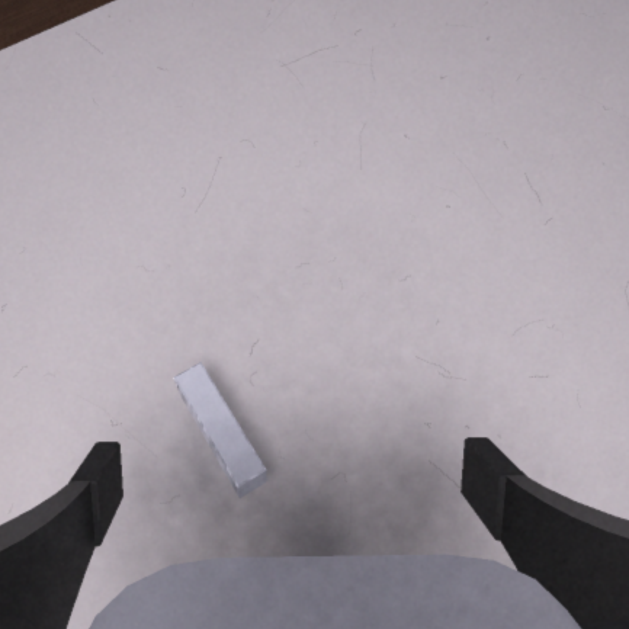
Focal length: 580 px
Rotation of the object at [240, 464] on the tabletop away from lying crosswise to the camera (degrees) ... 56 deg
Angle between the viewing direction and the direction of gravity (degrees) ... 27 deg
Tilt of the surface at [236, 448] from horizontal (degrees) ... 0 deg
